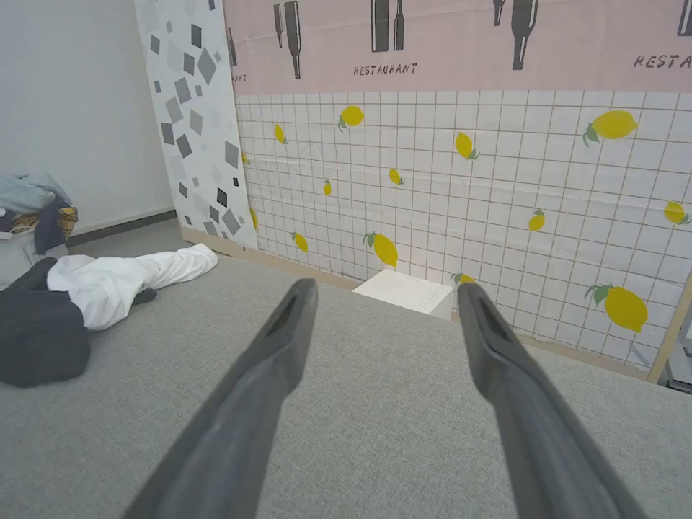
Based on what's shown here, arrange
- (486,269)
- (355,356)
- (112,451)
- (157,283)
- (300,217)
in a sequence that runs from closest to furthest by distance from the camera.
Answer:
(112,451)
(355,356)
(157,283)
(486,269)
(300,217)

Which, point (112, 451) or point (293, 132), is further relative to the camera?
point (293, 132)

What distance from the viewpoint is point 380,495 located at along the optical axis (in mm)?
218

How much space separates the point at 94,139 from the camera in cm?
175.5

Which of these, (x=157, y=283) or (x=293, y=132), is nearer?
(x=157, y=283)

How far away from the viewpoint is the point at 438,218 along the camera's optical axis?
90.6 cm

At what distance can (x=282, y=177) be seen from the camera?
3.962 feet

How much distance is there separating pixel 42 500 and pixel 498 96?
0.874 meters

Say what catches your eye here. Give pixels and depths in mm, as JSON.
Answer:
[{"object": "garment", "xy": [58, 310], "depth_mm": 361}, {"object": "lemon-print wall panel", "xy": [489, 181], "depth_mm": 796}]

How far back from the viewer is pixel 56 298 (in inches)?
15.26

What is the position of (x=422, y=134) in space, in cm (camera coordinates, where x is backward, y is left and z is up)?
(-85.5, -18.8, 30.8)

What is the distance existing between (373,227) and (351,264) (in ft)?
0.556

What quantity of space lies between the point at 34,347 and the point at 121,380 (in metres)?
0.086

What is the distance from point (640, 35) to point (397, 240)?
0.668 metres

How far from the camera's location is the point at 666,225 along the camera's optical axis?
61.7 cm

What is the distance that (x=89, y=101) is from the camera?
1.691 metres

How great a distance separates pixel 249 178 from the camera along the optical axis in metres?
1.307

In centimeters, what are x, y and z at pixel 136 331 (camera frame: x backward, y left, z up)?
(-41.1, 23.3, -8.0)
